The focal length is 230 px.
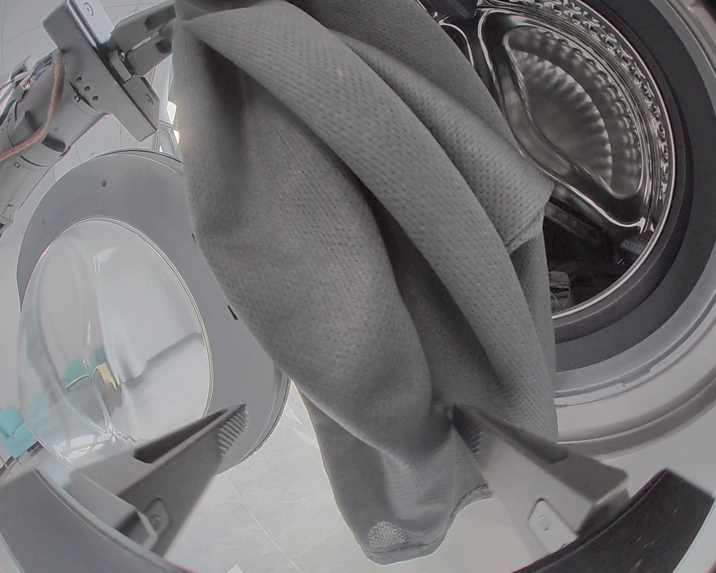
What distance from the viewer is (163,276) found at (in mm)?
183

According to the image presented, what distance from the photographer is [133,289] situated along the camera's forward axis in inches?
6.97

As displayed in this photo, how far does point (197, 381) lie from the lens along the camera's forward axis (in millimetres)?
201

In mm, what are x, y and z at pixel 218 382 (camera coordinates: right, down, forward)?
(-147, 102, 206)

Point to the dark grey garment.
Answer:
(316,218)

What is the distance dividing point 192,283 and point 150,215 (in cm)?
8.3

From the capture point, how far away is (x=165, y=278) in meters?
0.184

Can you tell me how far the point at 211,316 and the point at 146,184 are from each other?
152 millimetres

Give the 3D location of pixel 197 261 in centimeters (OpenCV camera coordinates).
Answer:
(-15.1, -2.4, 18.7)

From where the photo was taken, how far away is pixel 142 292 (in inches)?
7.11

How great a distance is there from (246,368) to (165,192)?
0.643 feet

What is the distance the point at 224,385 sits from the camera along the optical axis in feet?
0.682

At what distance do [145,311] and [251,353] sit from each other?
128 millimetres

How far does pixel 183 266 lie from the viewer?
0.184 m

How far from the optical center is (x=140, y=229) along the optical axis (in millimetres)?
168
